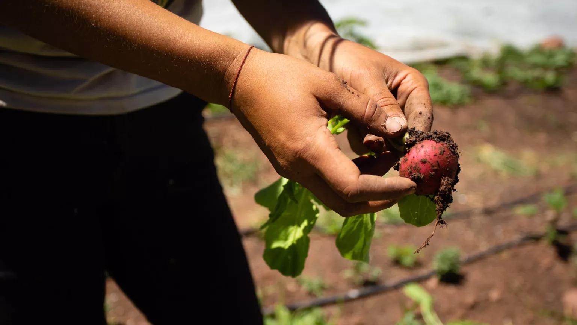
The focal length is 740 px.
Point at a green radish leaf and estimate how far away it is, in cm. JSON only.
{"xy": [290, 231], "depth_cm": 62.9}
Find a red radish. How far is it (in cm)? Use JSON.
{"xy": [431, 169], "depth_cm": 54.8}
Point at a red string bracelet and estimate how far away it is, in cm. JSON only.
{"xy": [237, 77], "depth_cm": 49.8}
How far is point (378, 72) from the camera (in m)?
0.56
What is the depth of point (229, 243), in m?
0.64
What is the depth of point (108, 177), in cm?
56.3
